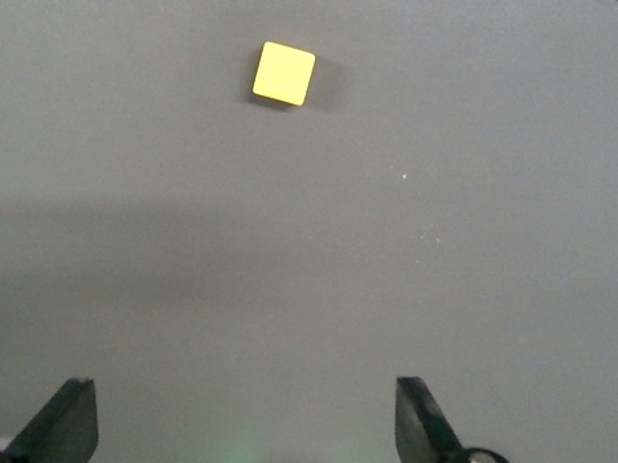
(1) How wide should I open the fingers to get around the yellow block?
Solution: I'd put it at 50 mm.
(2) Give me the range from the camera to the yellow block.
Solution: I'd estimate 482 mm.
